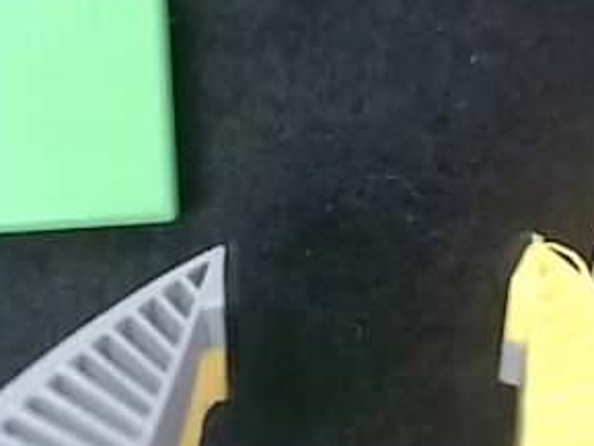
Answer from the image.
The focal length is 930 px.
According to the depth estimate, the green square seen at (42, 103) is 12.7 centimetres from the camera.
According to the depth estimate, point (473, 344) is 14.3 centimetres from the camera.
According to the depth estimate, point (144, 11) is 12.7 centimetres from the camera.
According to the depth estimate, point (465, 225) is 14.2 centimetres from the camera.
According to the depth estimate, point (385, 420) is 14.3 centimetres from the camera.
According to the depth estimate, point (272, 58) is 13.8 centimetres from the camera.
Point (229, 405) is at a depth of 14.1 centimetres.
